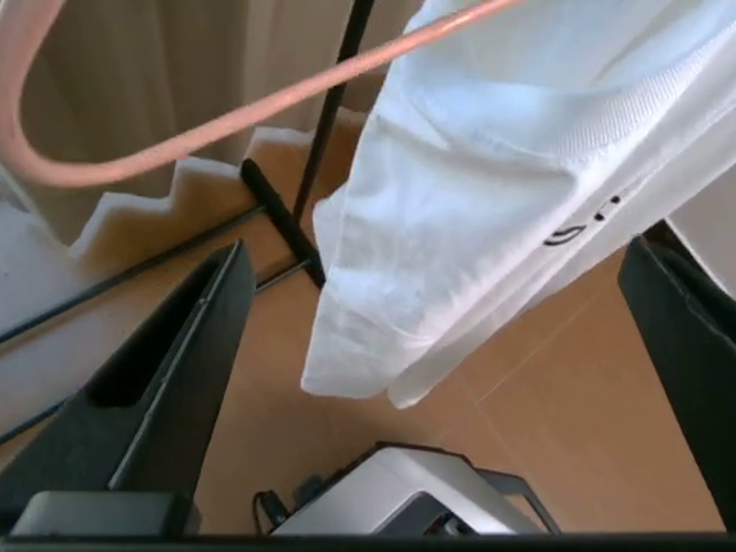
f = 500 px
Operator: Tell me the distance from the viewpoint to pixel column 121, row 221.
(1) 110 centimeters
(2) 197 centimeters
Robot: (1)
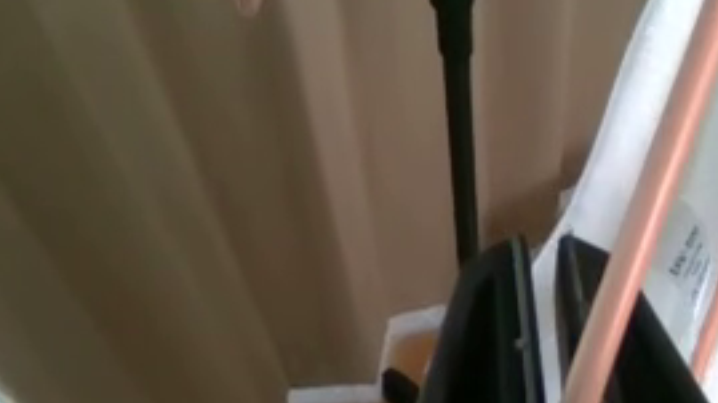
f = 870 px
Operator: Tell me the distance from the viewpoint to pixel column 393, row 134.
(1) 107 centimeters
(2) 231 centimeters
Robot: (1)
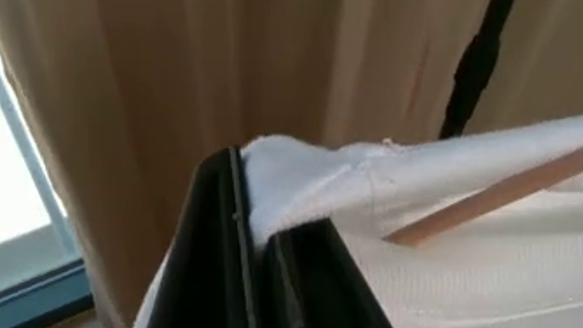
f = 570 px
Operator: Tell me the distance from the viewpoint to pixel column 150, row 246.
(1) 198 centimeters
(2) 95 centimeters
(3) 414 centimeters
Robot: (2)
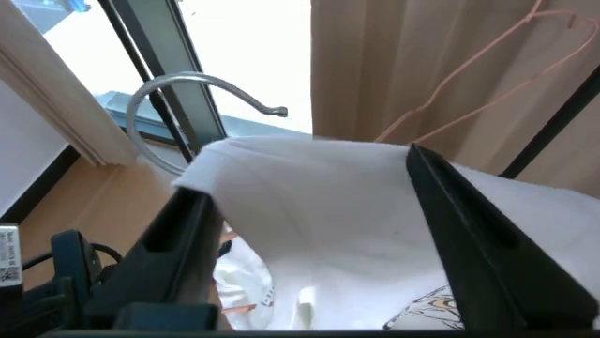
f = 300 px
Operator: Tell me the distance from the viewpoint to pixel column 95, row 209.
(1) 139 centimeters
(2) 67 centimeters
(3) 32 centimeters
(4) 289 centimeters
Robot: (1)
